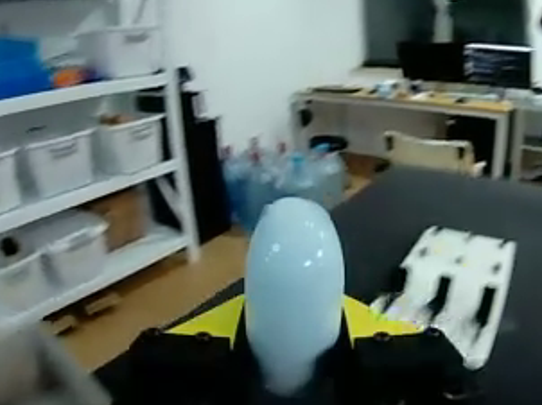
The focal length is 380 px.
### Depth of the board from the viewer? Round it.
48 centimeters

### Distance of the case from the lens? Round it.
9 centimeters

